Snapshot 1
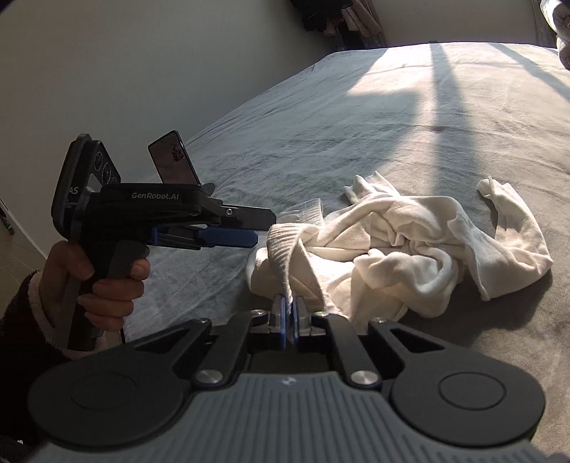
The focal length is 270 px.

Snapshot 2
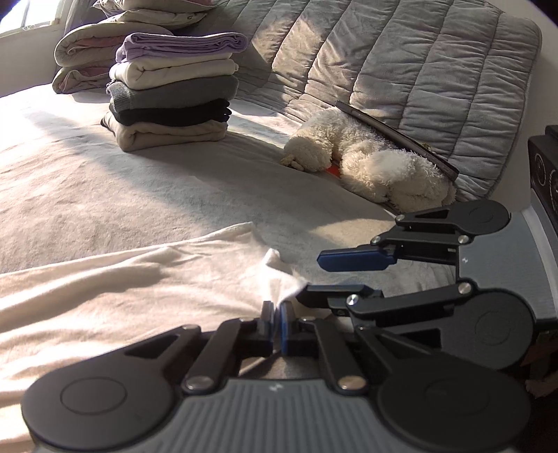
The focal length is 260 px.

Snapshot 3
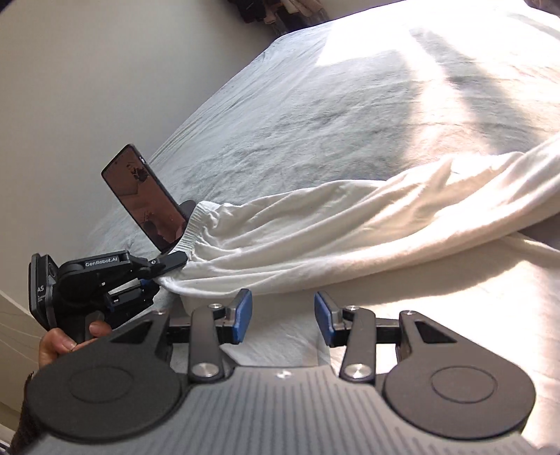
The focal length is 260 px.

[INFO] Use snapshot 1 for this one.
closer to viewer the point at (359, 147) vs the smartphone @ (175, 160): The point at (359, 147).
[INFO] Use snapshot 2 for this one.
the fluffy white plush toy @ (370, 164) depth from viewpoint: 363 mm.
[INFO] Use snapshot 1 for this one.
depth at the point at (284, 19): 1803 mm.
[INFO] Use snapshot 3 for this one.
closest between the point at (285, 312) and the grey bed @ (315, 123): The point at (285, 312).
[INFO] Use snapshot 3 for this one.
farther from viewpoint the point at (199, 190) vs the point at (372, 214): The point at (199, 190).
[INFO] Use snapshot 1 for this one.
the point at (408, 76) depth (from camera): 618 mm.
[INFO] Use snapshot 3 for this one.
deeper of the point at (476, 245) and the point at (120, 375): The point at (476, 245).
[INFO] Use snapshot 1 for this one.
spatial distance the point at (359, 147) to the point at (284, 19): 2299 mm.
